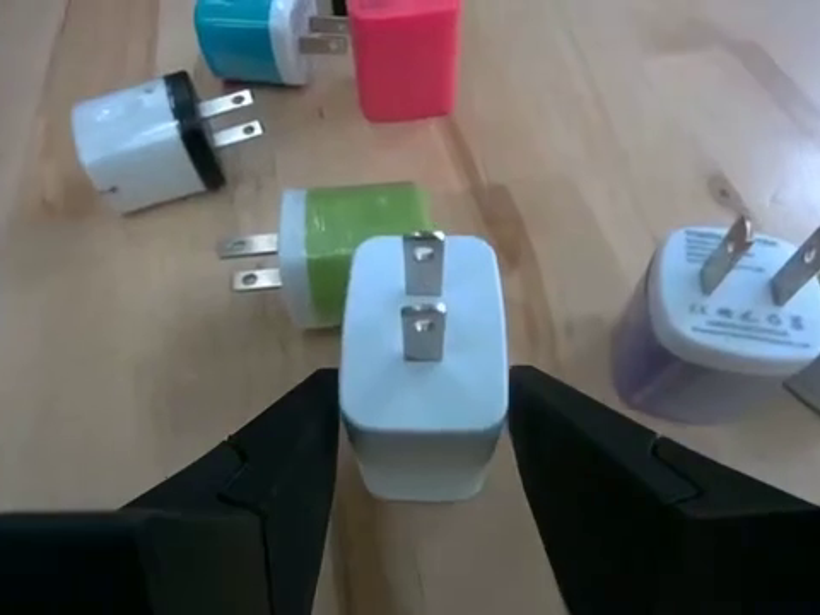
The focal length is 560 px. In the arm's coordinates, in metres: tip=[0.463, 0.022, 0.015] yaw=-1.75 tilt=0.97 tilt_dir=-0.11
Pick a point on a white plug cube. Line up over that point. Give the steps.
White plug cube: at (421, 366)
Going straight down, the gripper lands at: (439, 398)
Gap right in the picture ≈ -0.003 m
Gap up in the picture ≈ -0.003 m
Picture right, in the arm's axes = (cos(yaw), sin(yaw)) = (cos(-1.75), sin(-1.75)) = (-0.178, -0.984)
Picture up, in the arm's axes = (-sin(yaw), cos(yaw)) = (0.984, -0.178)
Move = gap right × picture right + gap up × picture up = -0.003 × (-0.178, -0.984) + (-0.003) × (0.984, -0.178) = (-0.002, 0.003) m
Target = tip + move = (0.463, 0.022) + (-0.002, 0.003) = (0.461, 0.025) m
Distance to move = √((-0.002)² + 0.003²) = 0.004 m
Lined up to begin with (within 0.02 m)? 0.004 < 0.02, so yes
